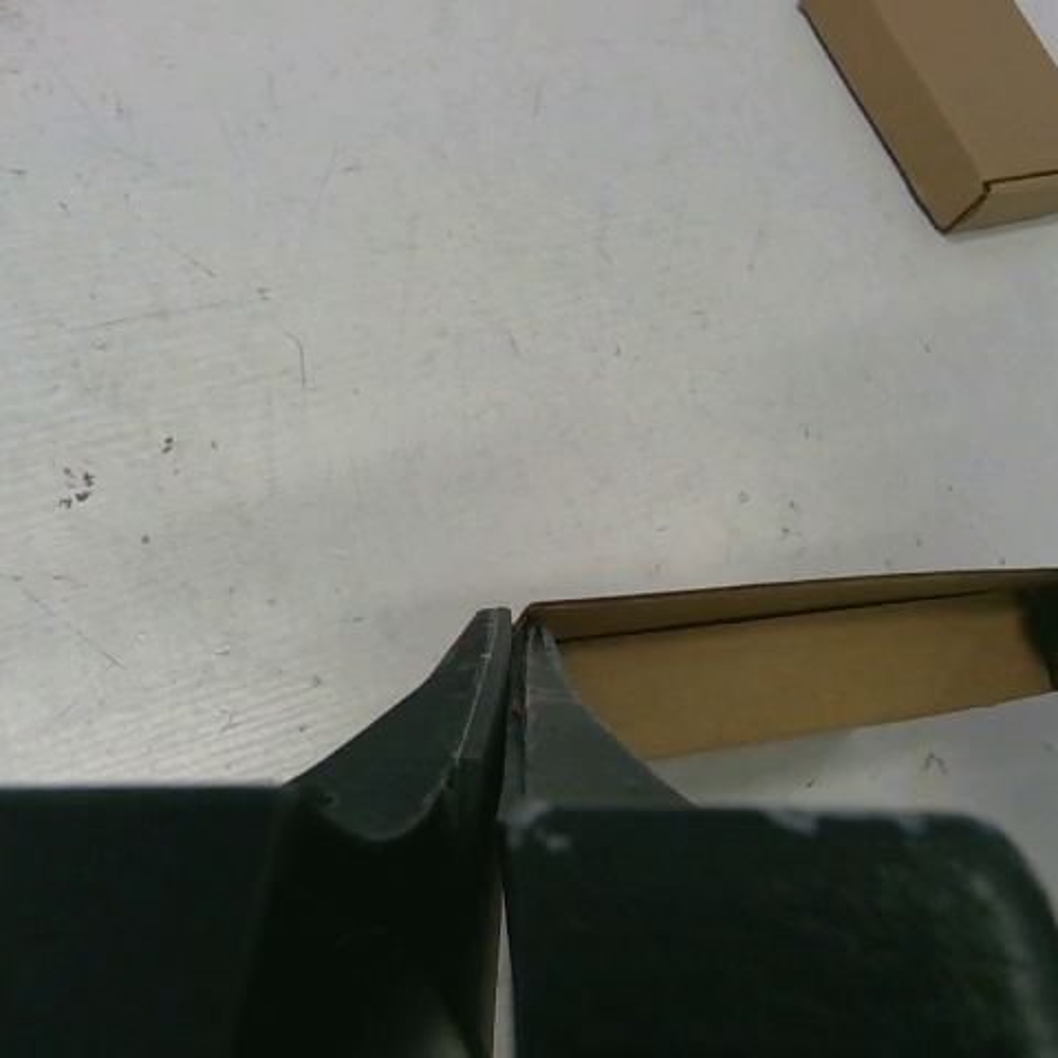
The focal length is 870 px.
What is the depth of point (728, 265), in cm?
31.8
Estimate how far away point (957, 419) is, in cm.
32.1
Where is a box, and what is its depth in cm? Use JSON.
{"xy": [995, 144], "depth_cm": 33.8}
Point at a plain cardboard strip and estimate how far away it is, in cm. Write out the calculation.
Location: (682, 693)
Edge pixels: (805, 616), (818, 730)
Size in pixels = √((818 − 805)² + (730 − 616)²) = 115 px
Actual size ≈ 2.3 cm
Distance = focal length × actual size / size in pixels = 870 × 2.3 / 115 = 17.4 cm
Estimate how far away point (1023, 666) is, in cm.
19.0
